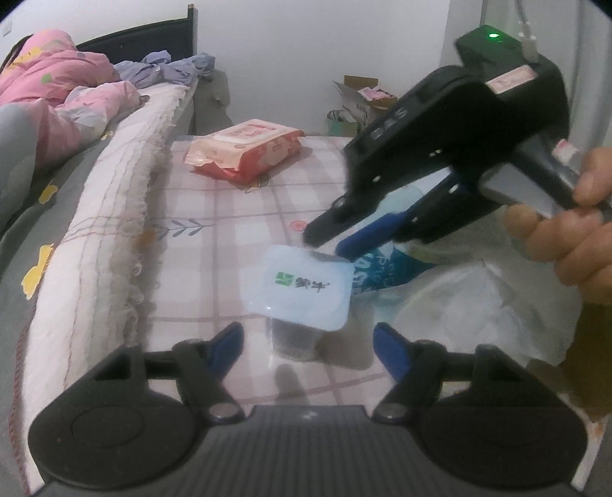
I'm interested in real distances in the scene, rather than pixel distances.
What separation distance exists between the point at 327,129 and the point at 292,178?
60.08 inches

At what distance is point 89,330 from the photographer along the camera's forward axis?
13.9 centimetres

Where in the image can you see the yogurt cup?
[306,302]

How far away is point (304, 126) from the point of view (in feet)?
6.17

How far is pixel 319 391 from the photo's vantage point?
0.613 ft

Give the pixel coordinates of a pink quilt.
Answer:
[57, 88]

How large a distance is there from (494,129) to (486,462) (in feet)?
0.45

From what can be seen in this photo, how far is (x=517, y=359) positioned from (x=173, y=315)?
0.27m

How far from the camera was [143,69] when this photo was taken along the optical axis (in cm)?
108.8

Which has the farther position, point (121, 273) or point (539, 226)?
point (121, 273)

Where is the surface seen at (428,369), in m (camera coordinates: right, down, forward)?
(0.036, 0.033, 0.078)

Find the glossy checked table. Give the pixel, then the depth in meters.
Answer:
[214, 237], 0.298 meters

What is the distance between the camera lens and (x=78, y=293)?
152 mm

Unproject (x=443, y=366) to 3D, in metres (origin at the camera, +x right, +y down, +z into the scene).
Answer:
(0.043, 0.035, 0.082)

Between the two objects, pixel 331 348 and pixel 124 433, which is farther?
pixel 331 348

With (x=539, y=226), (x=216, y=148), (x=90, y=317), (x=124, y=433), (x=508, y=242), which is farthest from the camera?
(x=216, y=148)

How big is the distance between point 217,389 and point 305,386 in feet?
0.44

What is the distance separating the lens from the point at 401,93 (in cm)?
161.3

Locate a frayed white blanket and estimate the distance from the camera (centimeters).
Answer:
(111, 214), 21.5 centimeters

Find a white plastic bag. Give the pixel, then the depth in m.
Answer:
(459, 302), 0.172 m

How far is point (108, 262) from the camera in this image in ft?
0.61

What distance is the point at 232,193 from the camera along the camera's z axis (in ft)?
1.22
